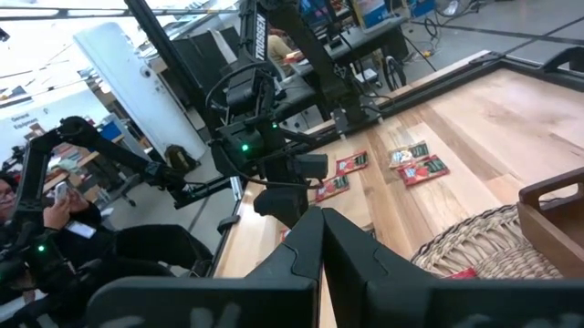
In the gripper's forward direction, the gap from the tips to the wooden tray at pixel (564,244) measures 127mm.
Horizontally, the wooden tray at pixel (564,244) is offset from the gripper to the right.
